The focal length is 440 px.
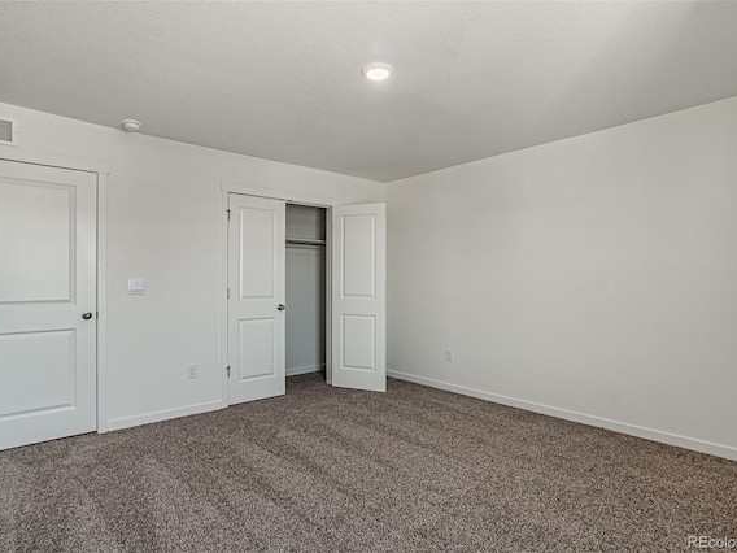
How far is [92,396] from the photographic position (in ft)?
11.0

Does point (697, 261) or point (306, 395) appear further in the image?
point (306, 395)

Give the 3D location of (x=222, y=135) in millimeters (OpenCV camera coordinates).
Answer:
(-1241, -1194, 3666)

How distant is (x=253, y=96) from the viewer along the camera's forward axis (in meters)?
2.90

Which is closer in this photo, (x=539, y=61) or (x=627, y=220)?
(x=539, y=61)

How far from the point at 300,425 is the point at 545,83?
10.1 feet

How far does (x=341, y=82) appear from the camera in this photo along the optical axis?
2694mm

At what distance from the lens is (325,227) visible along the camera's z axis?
18.8 feet

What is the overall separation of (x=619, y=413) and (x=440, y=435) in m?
1.45

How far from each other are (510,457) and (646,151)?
8.21 ft

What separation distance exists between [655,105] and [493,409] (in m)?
2.77

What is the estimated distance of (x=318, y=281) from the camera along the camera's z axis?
5839 millimetres

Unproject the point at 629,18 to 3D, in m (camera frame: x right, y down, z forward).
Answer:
(1.22, -1.21, 2.08)

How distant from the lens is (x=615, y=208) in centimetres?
355

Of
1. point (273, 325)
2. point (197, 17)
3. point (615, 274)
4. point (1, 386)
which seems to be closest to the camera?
point (197, 17)

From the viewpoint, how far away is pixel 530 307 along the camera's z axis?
411cm

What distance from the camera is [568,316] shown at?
12.6 feet

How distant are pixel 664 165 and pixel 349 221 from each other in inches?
116

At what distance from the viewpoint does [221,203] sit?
410 centimetres

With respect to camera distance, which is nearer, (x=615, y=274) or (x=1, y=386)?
(x=1, y=386)

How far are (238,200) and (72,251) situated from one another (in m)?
1.49

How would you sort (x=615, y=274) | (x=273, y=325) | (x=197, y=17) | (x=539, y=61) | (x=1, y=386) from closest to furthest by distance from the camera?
(x=197, y=17), (x=539, y=61), (x=1, y=386), (x=615, y=274), (x=273, y=325)

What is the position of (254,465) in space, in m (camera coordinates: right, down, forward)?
(-0.74, 1.23, 2.82)
